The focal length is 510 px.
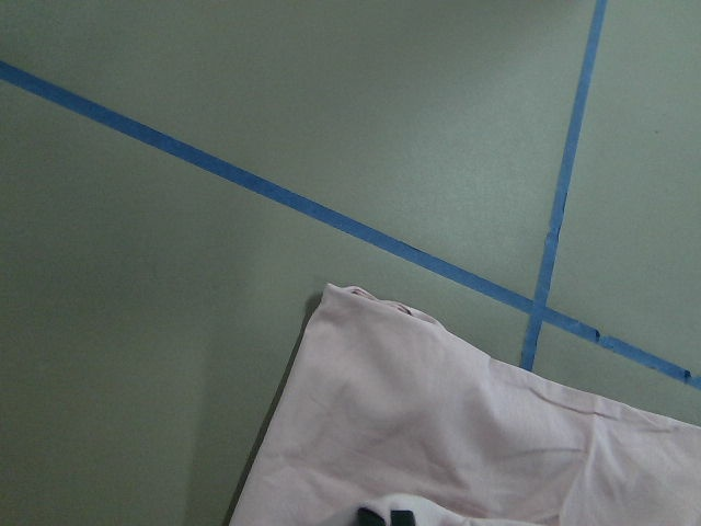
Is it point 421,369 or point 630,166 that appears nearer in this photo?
point 421,369

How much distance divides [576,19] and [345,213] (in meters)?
0.273

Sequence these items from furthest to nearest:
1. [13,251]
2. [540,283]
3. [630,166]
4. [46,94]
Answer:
[630,166], [540,283], [46,94], [13,251]

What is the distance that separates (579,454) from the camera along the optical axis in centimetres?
32.5

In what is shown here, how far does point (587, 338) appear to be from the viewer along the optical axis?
34.8cm

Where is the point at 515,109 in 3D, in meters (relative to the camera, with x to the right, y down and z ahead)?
(0.121, -0.116, 0.375)

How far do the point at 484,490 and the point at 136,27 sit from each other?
35.0cm

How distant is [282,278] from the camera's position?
0.979 ft

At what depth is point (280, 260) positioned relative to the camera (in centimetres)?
30.1

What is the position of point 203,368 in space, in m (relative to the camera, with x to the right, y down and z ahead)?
(-0.080, 0.056, 0.275)

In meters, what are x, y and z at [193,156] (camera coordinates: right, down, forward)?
(-0.093, -0.065, 0.300)

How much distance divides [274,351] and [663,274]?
11.58 inches

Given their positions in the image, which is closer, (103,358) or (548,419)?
(103,358)

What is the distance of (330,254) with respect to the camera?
1.018 feet

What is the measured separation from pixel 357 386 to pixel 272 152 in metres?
0.150

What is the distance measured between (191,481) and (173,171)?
170mm

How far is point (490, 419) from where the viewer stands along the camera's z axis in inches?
12.28

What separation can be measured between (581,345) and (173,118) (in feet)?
0.985

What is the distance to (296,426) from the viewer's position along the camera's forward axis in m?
0.280

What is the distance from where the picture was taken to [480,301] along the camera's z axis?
33.1cm

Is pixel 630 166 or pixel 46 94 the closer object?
pixel 46 94

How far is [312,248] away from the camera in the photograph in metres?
0.308

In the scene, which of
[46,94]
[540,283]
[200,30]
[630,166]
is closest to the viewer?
[46,94]
